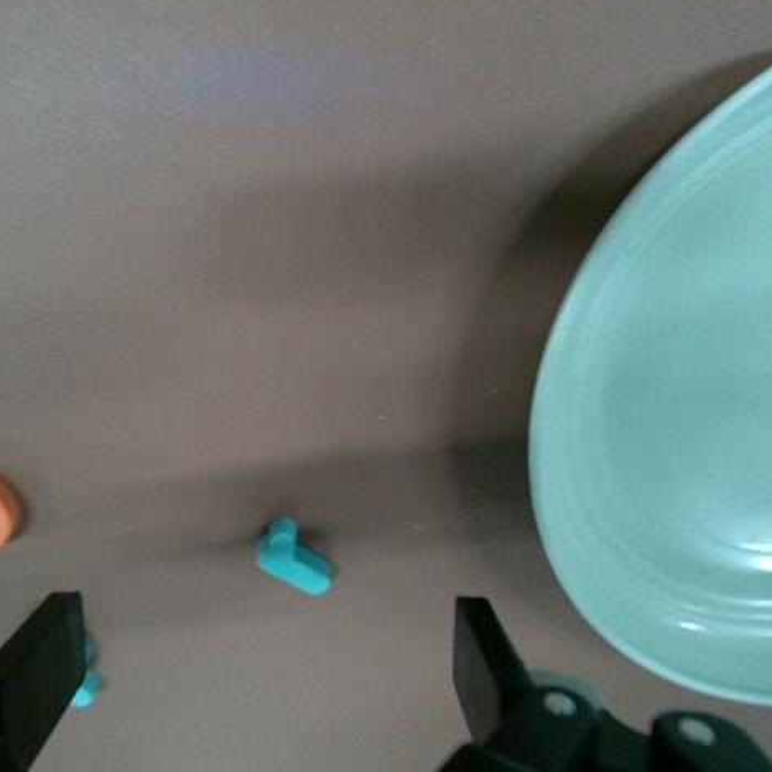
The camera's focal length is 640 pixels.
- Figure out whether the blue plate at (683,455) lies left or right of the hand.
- The blue plate at (683,455)? right.
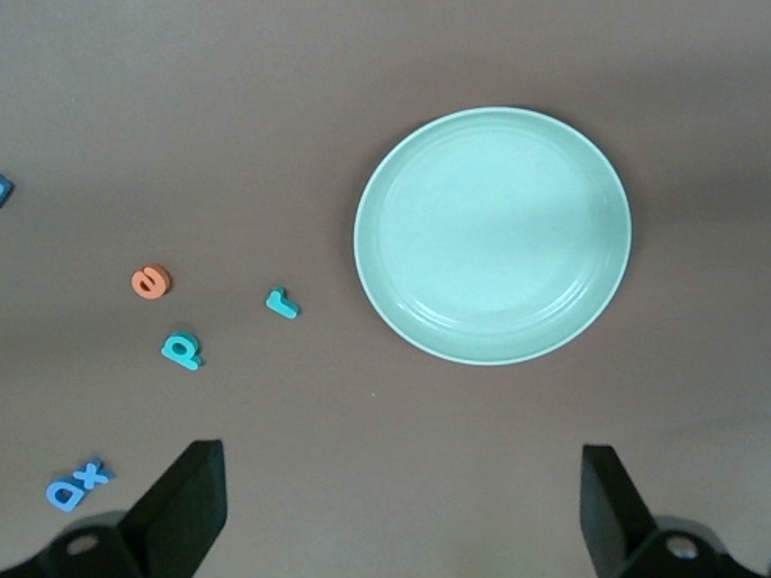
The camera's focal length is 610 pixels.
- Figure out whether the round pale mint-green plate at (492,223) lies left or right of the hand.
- The round pale mint-green plate at (492,223)? right.
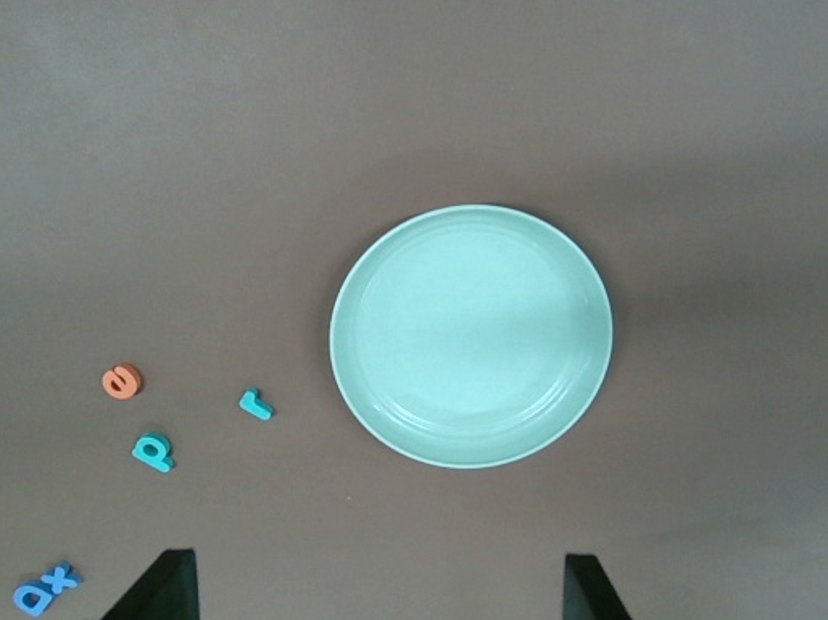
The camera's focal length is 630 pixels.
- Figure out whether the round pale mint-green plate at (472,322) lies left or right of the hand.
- The round pale mint-green plate at (472,322)? right.
